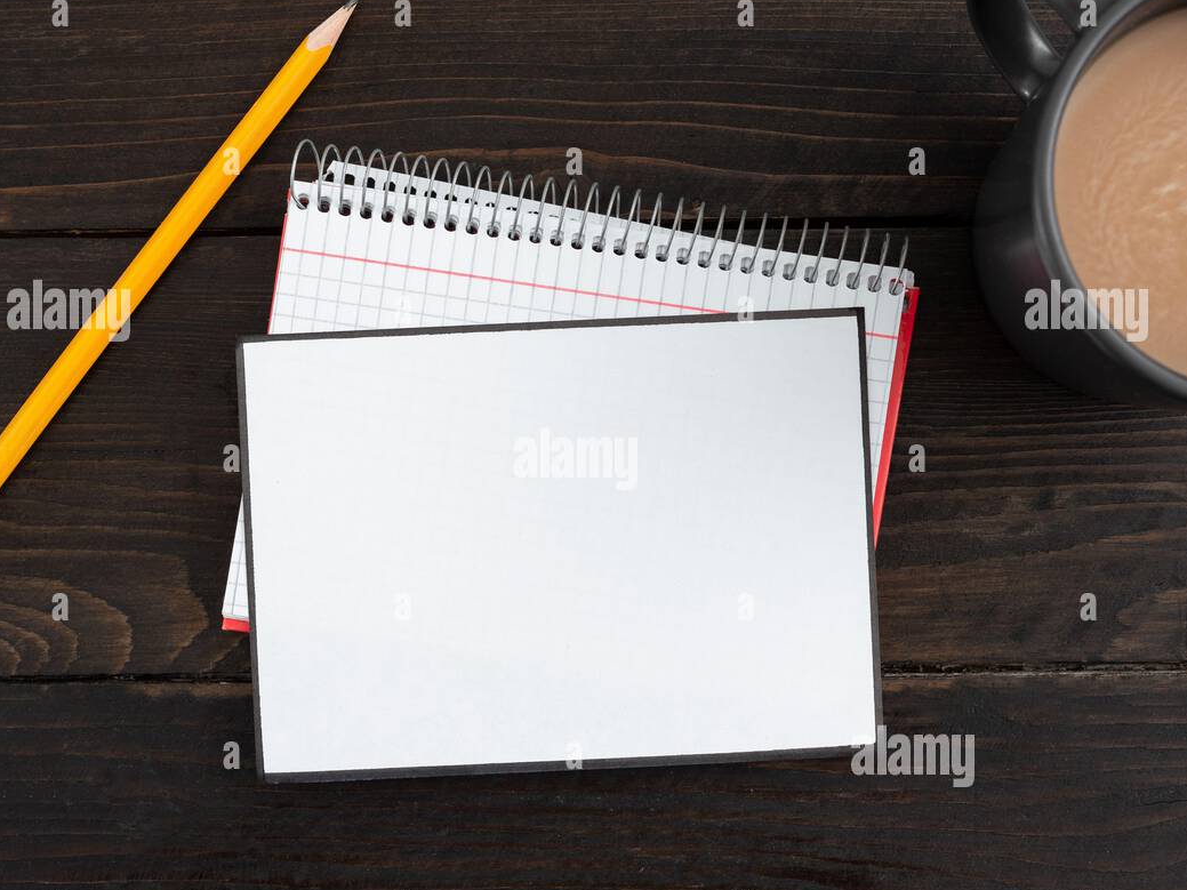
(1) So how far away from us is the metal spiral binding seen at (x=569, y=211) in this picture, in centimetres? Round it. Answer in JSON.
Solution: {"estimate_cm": 33}
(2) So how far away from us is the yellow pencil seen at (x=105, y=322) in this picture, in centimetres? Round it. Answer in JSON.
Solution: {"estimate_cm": 33}
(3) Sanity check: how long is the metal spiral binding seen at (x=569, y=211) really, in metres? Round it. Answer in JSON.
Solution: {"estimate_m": 0.15}
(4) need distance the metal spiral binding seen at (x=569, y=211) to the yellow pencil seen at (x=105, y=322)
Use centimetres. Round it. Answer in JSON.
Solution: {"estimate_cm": 11}
